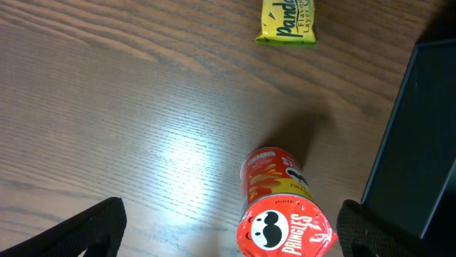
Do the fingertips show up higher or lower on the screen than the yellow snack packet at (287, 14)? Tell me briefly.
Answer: The fingertips are lower in the picture.
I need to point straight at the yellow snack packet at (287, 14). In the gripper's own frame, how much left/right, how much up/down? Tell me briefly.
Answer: Move 5 cm right and 7 cm up.
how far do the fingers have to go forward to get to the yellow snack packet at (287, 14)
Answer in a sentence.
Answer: The forward distance from the fingertips along the gripper's axis to the yellow snack packet at (287, 14) is 15 cm.
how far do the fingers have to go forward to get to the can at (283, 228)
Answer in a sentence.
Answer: The forward distance from the fingertips along the gripper's axis to the can at (283, 228) is 5 cm.
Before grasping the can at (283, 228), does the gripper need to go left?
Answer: No.
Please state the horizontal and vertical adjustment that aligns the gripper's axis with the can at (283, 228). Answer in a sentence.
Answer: It's 4 cm right and 7 cm down in the gripper's frame.
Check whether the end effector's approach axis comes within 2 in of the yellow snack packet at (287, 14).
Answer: No.
